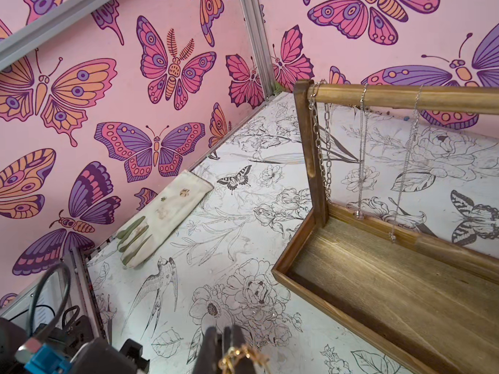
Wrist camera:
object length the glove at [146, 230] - 250mm.
